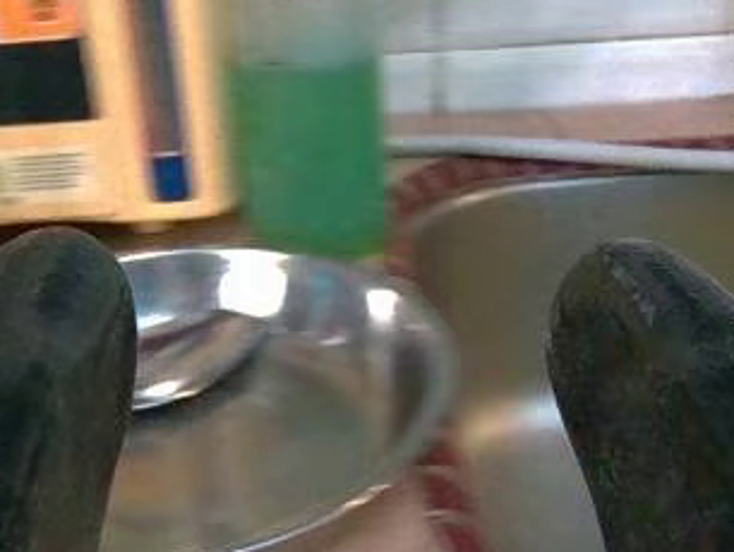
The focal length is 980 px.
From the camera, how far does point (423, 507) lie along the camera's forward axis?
0.262m

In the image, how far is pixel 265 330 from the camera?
0.331 metres

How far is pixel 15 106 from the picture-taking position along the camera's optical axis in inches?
14.09

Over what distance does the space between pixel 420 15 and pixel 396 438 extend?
0.320 metres

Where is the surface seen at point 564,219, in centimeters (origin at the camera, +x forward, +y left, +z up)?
(49.4, -9.8, 2.8)

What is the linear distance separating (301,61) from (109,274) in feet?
0.884

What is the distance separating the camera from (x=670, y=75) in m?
0.560

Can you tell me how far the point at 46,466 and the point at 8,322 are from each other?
0.055 feet

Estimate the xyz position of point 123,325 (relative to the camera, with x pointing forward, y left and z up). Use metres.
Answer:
(0.094, 0.024, -0.005)

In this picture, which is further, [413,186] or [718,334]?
[413,186]

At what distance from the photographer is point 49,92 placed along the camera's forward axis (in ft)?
1.169

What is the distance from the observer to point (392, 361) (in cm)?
30.0

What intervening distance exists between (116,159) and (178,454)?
13.5cm

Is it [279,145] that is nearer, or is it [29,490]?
[29,490]

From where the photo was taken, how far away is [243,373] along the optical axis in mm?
318

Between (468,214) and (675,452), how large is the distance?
15.69 inches

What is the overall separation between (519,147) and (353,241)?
13.6 cm

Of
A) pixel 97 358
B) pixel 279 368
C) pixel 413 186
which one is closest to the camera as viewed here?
pixel 97 358

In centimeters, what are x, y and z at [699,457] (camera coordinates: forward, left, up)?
(7.5, -2.5, -1.4)

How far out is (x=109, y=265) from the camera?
9.4 cm

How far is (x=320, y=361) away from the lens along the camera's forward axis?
1.055ft

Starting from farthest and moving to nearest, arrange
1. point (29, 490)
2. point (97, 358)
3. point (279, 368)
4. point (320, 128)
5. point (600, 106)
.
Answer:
point (600, 106) > point (320, 128) > point (279, 368) > point (97, 358) > point (29, 490)

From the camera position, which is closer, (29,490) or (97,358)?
(29,490)
